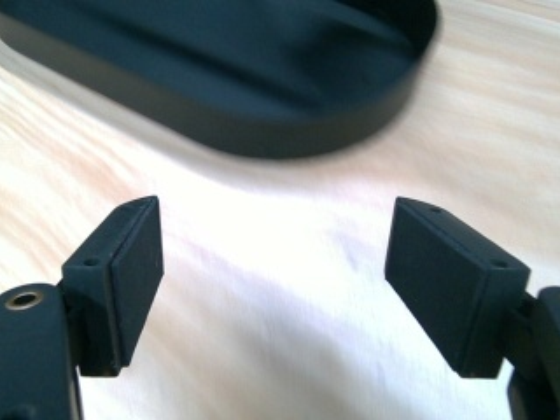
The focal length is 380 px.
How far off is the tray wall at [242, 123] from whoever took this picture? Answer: 6 in
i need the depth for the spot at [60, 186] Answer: 7 in
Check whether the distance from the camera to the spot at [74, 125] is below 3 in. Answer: no
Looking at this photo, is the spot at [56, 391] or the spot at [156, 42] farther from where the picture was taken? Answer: the spot at [156, 42]
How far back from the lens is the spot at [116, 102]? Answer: 8 in
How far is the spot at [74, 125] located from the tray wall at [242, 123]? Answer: 4 in
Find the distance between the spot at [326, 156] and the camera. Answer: 7 in
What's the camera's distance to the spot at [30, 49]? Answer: 8 in
